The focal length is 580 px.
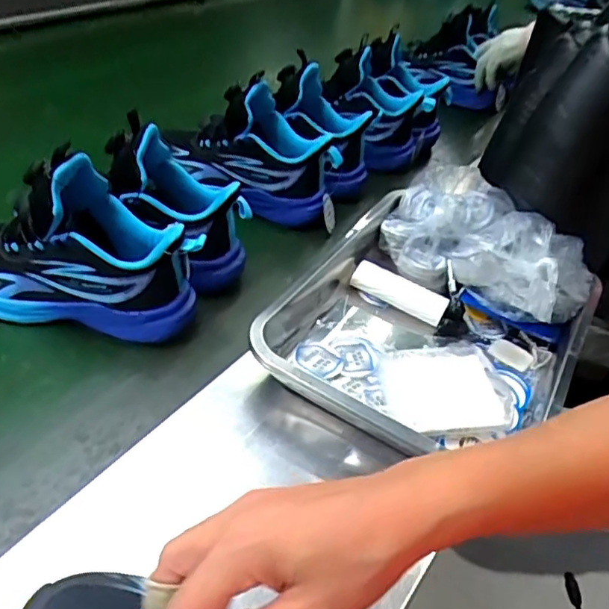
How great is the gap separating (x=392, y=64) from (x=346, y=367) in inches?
24.05

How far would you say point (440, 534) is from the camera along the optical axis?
9.43 inches

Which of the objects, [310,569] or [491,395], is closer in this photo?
[310,569]

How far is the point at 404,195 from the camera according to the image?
0.713 m

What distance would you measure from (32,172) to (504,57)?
1001 mm

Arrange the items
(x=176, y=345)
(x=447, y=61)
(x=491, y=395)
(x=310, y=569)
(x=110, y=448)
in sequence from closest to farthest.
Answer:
(x=310, y=569) → (x=110, y=448) → (x=491, y=395) → (x=176, y=345) → (x=447, y=61)

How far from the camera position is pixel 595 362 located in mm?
1142

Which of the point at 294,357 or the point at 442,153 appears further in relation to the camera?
the point at 442,153

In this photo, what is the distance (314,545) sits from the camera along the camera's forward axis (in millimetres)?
227

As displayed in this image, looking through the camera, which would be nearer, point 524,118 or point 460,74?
point 524,118

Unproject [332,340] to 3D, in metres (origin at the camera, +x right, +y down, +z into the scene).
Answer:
(0.028, 0.036, 0.566)

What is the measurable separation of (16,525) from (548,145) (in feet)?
2.037

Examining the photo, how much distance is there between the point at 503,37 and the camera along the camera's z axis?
3.829 ft

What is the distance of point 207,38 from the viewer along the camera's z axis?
1.485 meters

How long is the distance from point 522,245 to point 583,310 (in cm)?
9.5

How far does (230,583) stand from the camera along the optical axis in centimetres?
22.8

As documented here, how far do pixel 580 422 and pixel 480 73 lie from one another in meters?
1.068

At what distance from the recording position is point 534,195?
685 mm

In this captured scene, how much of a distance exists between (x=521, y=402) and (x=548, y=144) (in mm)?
295

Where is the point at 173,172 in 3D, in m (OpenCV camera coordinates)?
(-0.135, -0.136, 0.627)

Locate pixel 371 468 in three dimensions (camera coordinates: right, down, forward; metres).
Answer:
(0.057, 0.140, 0.483)

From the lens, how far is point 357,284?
0.629 metres

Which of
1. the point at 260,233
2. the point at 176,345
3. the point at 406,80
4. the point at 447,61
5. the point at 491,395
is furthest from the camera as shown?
the point at 447,61
